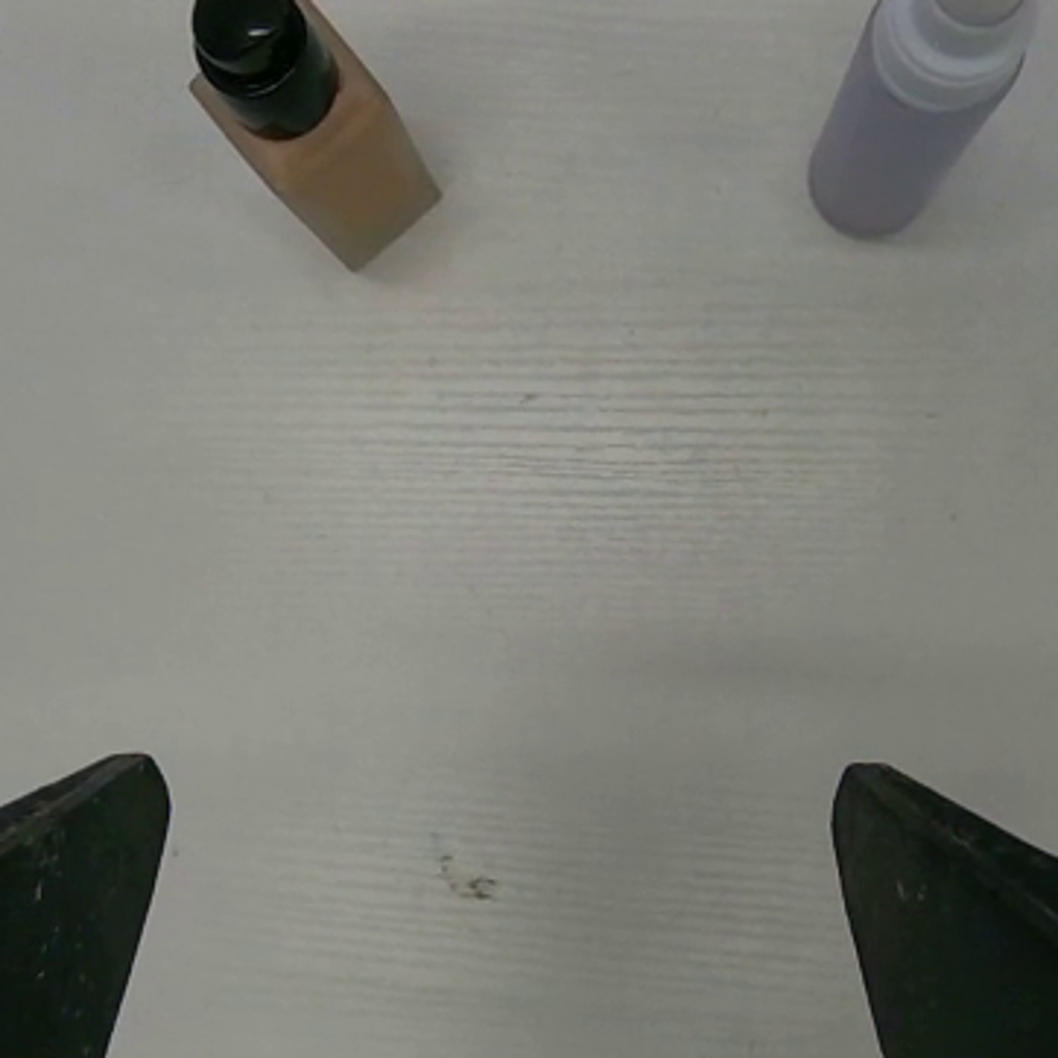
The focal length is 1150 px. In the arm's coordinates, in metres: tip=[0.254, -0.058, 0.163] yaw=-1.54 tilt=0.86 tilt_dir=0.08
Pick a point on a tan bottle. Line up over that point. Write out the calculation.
Tan bottle: pixel (282, 86)
Going straight down, the gripper lands at: (555, 702)
Error right in the picture ≈ -0.047 m
Error up in the picture ≈ 0.121 m
Picture right, in the arm's axes = (cos(yaw), sin(yaw)) = (cos(-1.54), sin(-1.54)) = (0.031, -1.000)
Picture up, in the arm's axes = (-sin(yaw), cos(yaw)) = (1.000, 0.031)
Move = error right · picture right + error up · picture up = -0.047 · (0.031, -1.000) + 0.121 · (1.000, 0.031) = (0.120, 0.051) m
Goal = tip + move = (0.254, -0.058) + (0.120, 0.051) = (0.374, -0.007) m
Distance to move = √(0.120² + 0.051²) = 0.130 m
Lined up before moving (within 0.02 m)? 0.130 ≥ 0.02, so no
